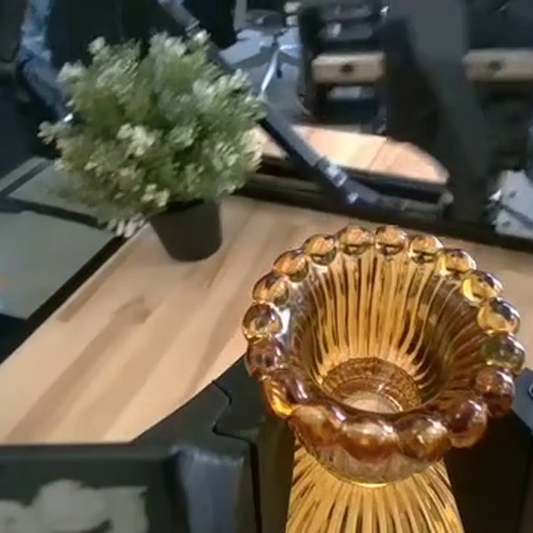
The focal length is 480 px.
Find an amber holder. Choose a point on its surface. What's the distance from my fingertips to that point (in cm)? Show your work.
Where the fingertips would meet: at (371, 345), depth ≈ 10.9 cm
Amber holder: at (384, 356), depth ≈ 8.1 cm
Ahead = object depth - fingertip depth = 8.1 - 10.9 = -2.8 cm
Right of the fingertips ≈ 0.0 cm
Down from the fingertips ≈ -0.3 cm
Total distance = sqrt(ahead^2 + right^2 + down^2) = sqrt((-2.8)^2 + 0.0^2 + (-0.3)^2) = 2.8 cm
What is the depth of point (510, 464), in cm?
6.7
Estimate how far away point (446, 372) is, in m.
0.09
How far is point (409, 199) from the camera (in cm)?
55.1
